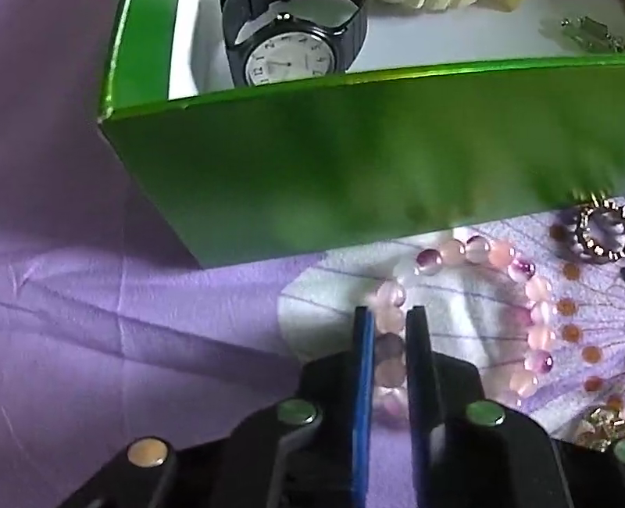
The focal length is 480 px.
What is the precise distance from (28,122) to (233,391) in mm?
136

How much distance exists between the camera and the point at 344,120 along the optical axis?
84 millimetres

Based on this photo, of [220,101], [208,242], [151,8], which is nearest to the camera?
[220,101]

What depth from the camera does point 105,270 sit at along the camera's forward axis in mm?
142

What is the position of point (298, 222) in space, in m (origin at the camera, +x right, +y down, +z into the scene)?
(-0.004, -0.008, 0.122)

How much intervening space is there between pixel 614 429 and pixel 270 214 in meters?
0.113

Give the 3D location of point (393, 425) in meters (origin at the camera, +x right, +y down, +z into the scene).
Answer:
(0.020, 0.046, 0.121)

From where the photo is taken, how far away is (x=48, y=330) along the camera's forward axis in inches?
5.34

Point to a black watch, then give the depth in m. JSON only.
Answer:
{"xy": [292, 31], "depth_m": 0.137}

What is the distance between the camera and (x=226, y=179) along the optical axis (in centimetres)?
9.8

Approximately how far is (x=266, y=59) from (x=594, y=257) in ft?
0.404

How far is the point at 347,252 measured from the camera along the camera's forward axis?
14.1cm

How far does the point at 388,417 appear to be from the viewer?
0.400 feet

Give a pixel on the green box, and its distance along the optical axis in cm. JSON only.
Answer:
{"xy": [464, 139], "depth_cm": 9.5}

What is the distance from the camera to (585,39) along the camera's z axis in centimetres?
16.7

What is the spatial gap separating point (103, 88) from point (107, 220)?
3.12 inches

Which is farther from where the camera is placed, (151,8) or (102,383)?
(102,383)

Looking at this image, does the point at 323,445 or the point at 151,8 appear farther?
the point at 151,8

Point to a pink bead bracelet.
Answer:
[511,297]

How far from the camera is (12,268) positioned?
14.3cm
